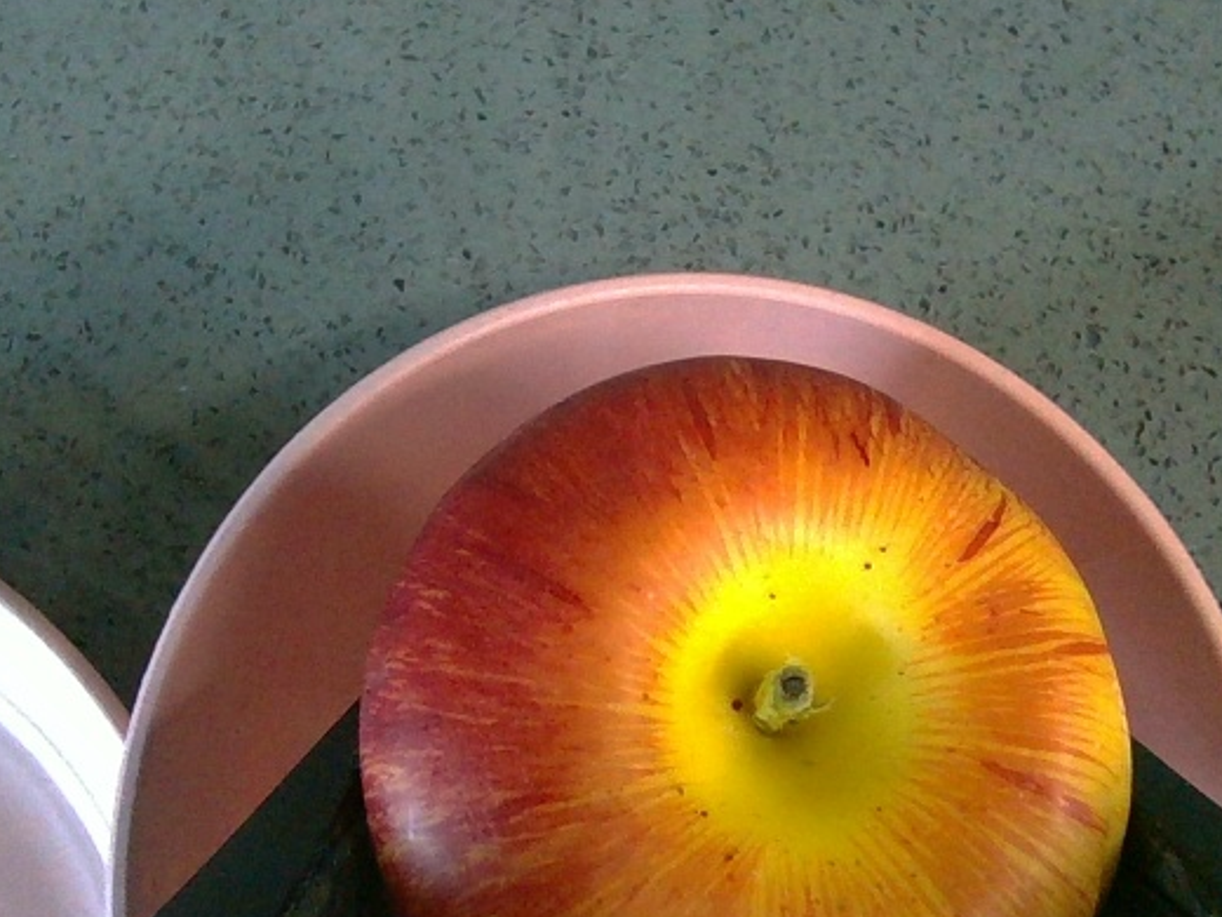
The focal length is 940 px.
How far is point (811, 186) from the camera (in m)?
0.191
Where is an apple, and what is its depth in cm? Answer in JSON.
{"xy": [743, 725], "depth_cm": 7.2}
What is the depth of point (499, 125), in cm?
19.1
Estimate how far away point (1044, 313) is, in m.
0.185
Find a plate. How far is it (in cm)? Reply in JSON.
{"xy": [259, 654], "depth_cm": 11.1}
